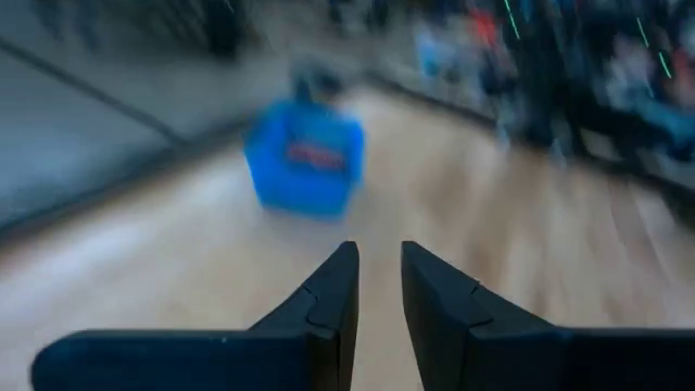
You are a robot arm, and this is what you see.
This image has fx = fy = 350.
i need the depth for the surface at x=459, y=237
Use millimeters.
366 mm.
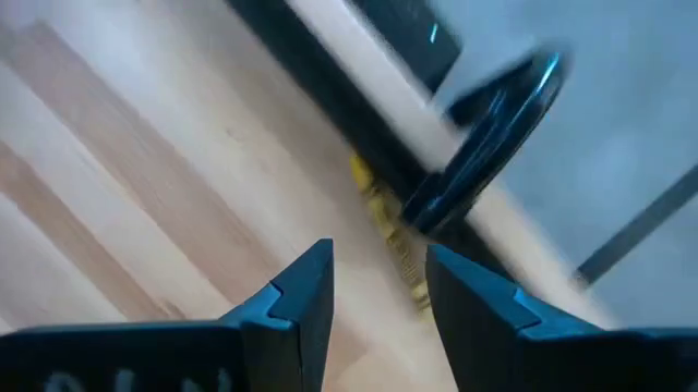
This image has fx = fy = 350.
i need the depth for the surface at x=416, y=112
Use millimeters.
176 mm.
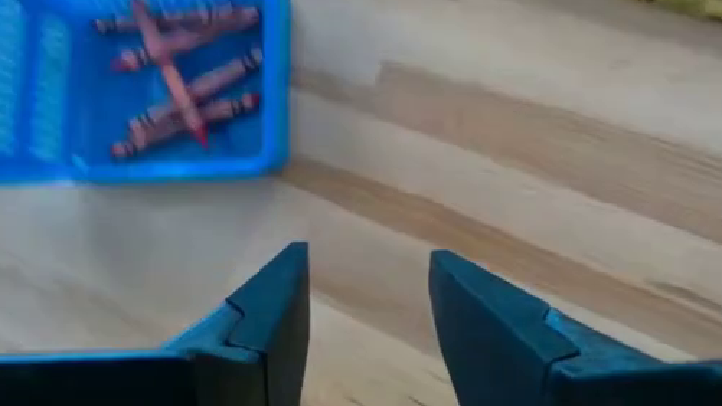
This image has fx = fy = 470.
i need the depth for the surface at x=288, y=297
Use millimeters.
78 mm.
